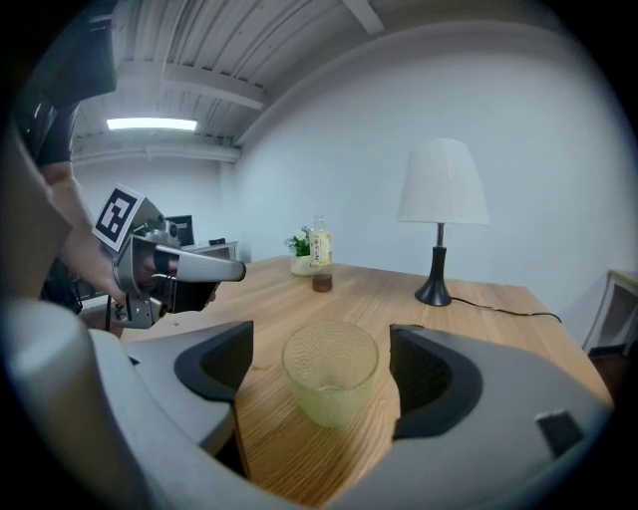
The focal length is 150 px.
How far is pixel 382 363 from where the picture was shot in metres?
0.17

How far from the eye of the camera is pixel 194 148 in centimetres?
154.5

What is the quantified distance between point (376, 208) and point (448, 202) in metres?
0.82

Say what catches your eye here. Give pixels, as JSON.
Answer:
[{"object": "cup", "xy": [331, 371]}]

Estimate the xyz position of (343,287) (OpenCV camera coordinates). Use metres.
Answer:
(0.075, 0.101, 0.426)

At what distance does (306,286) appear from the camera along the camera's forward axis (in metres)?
0.45

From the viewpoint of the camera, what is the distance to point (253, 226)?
2094 mm

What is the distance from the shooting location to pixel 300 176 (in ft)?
4.38

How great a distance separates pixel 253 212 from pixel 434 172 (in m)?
2.18

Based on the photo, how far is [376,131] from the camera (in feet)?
2.62

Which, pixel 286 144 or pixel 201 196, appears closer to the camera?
pixel 286 144

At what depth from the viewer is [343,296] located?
14.65 inches

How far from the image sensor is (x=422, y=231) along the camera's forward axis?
78.2cm

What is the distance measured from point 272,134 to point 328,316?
197.6 cm

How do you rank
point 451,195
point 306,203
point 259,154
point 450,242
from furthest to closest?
point 259,154, point 306,203, point 450,242, point 451,195

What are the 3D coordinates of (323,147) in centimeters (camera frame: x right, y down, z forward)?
(4.9, -86.2, 110.2)

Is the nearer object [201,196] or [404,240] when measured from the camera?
[404,240]

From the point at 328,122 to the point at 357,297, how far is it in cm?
132.9
